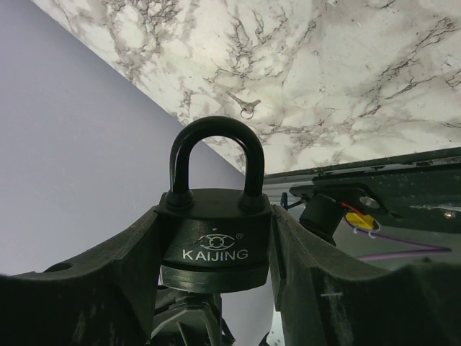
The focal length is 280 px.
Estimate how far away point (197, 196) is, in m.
0.14
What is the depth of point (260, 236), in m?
0.14
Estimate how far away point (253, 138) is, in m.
0.12
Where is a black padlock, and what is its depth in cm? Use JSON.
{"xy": [213, 228], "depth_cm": 12.8}
